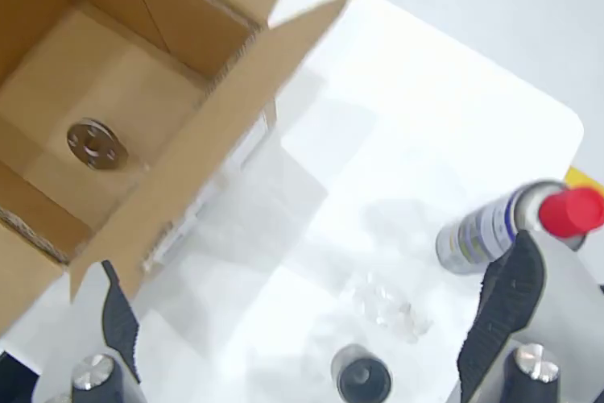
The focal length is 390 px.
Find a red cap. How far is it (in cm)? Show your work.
Location: (574, 212)
Edges: (567, 189), (578, 235)
Span in the image = √((578 − 567)² + (235 − 189)²) = 47 px
Real span ≈ 3.1 cm
Depth = focal length × real span / span in the image = 390 × 3.1 / 47 = 25.7 cm
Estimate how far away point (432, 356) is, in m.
0.42
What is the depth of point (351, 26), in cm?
47.4
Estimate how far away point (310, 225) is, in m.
0.44
